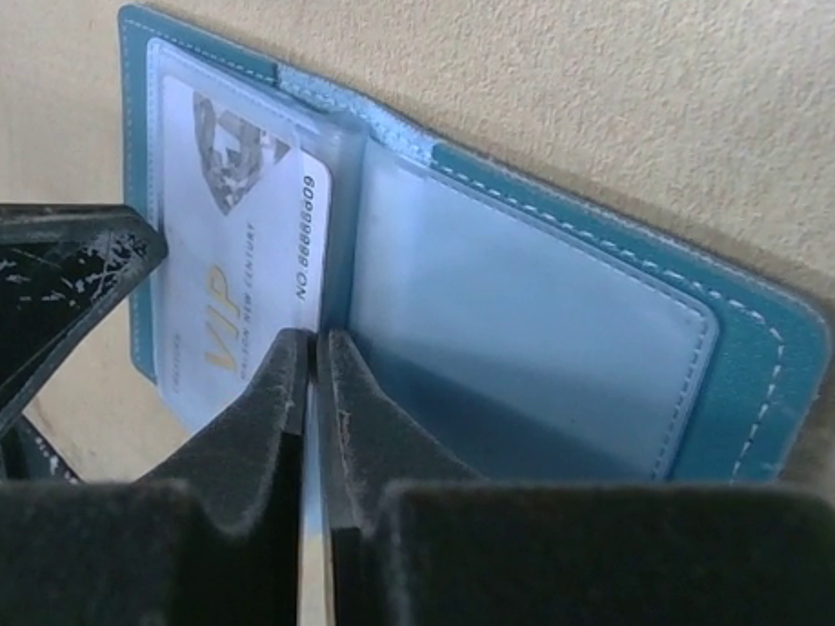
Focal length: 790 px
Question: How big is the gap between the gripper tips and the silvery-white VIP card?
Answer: about 1.4 inches

